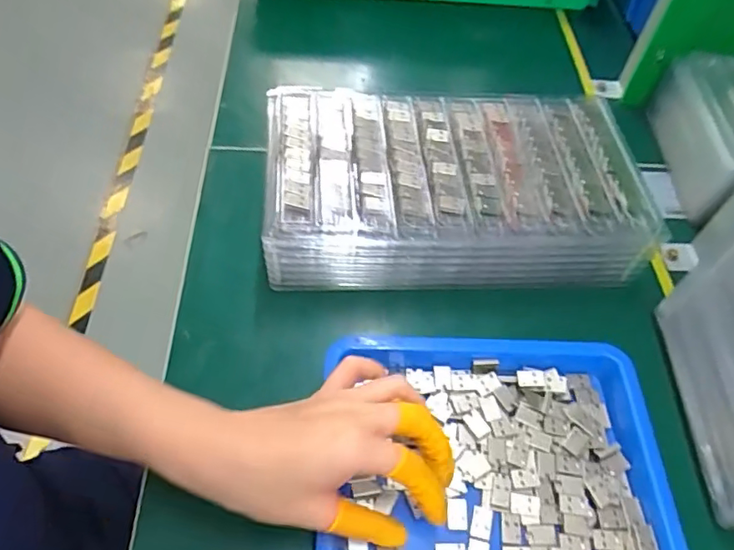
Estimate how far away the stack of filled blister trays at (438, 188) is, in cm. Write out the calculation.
Edge pixels: (263, 203), (655, 203)
Actual size ~ 32.3 cm
Size in the image = 655 - 263 = 392 px
Focal length ~ 530 px
Distance from the camera = focal length * actual size / size in the image = 530 * 32.3 / 392 = 43.7 cm
